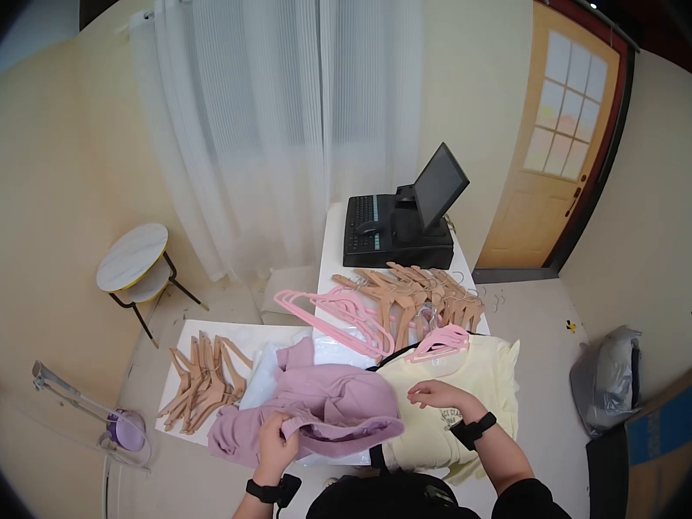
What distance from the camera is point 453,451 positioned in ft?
1.696

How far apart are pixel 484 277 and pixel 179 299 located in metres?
2.305

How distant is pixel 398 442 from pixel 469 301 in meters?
0.507

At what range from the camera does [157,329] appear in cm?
148.1

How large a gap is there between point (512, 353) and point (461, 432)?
0.396 metres

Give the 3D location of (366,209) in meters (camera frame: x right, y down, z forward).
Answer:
(0.088, -0.210, 1.109)

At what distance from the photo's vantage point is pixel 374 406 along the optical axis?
22.69 inches

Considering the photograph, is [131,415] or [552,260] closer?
[131,415]

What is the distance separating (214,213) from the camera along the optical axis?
1260mm

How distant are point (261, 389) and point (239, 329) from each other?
0.293m

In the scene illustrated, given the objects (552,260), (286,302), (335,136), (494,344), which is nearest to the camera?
(494,344)

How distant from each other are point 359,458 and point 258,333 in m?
0.568

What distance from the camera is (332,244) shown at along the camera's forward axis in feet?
3.550

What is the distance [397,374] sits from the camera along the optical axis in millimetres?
657

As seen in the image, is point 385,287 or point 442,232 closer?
point 385,287

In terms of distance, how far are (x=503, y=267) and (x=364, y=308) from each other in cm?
149.2

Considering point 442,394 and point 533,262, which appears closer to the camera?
point 442,394

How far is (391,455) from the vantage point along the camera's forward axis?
1.717 feet

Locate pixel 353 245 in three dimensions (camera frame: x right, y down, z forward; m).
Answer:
(0.028, -0.052, 0.969)

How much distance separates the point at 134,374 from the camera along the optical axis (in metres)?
1.289

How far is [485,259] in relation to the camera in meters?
1.707

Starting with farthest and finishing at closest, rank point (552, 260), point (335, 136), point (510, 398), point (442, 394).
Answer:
1. point (552, 260)
2. point (335, 136)
3. point (510, 398)
4. point (442, 394)

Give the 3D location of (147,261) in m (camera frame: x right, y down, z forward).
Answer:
(-1.020, 0.013, 1.092)
